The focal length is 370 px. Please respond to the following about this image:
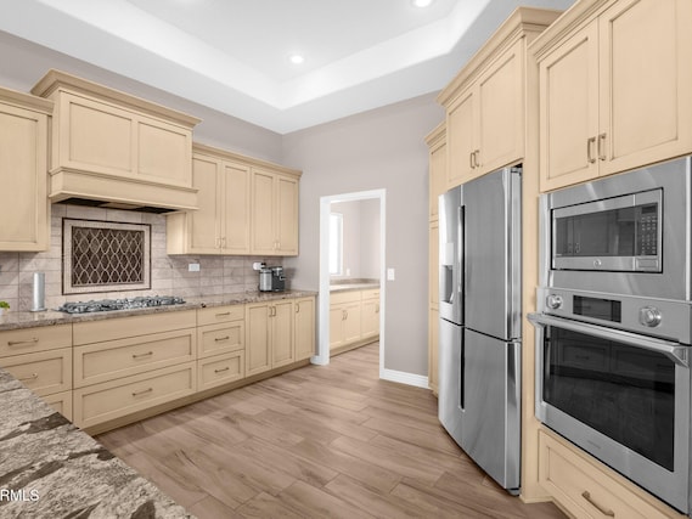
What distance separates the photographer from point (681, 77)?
1292 mm

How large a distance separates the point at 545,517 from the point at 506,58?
2422mm

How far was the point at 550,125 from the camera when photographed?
190cm

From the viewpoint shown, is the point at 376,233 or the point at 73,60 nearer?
the point at 73,60

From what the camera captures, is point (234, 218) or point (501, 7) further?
point (234, 218)

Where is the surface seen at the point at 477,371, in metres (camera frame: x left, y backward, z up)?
(-0.80, -2.30, -0.69)

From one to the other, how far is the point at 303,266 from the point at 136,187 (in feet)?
7.29

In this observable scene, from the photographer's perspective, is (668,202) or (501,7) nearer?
(668,202)

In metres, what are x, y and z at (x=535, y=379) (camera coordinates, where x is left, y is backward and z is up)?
(-0.98, -1.95, -0.62)

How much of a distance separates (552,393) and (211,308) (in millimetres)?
2776

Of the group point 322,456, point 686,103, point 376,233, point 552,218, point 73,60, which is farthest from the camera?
point 376,233

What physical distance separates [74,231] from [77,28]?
153 cm

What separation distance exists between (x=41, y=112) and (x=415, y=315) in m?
3.54

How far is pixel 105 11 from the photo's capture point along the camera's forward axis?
2747 mm

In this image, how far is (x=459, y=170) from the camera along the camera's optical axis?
2.66 meters

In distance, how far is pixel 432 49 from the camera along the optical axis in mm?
3162

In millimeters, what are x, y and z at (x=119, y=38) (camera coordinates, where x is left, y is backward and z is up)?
(1732, -2838, 1694)

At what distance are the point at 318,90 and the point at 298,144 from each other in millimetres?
1049

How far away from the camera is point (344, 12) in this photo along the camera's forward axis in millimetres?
3020

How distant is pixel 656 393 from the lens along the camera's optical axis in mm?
1380

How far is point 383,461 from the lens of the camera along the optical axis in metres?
2.40

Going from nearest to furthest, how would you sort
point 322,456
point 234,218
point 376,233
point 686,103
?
point 686,103, point 322,456, point 234,218, point 376,233

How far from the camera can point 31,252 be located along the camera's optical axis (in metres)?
2.77
